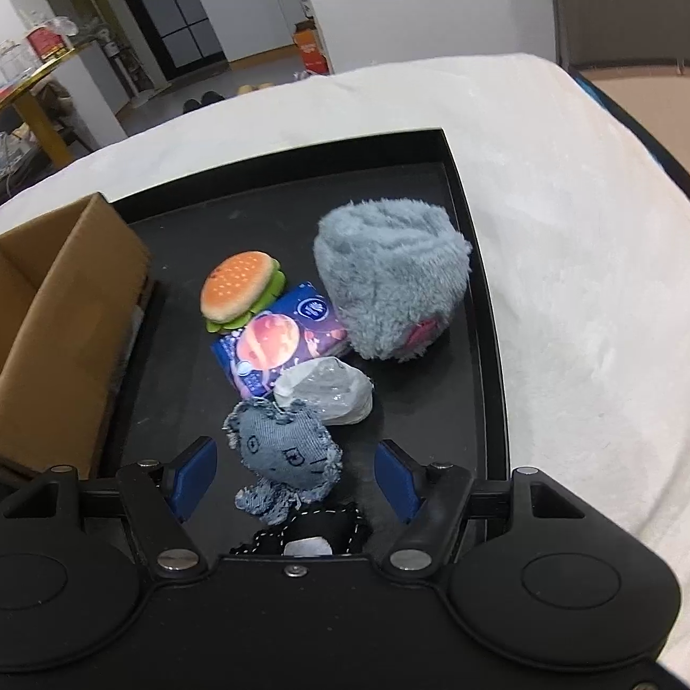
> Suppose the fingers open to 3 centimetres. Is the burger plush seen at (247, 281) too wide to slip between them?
yes
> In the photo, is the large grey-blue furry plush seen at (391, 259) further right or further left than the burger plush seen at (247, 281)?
right
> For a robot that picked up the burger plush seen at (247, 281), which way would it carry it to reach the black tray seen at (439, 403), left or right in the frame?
right
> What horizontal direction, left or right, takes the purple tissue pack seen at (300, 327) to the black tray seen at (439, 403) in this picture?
right
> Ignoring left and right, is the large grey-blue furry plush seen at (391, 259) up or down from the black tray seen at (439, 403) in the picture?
up
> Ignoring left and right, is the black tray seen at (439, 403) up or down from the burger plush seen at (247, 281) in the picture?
down
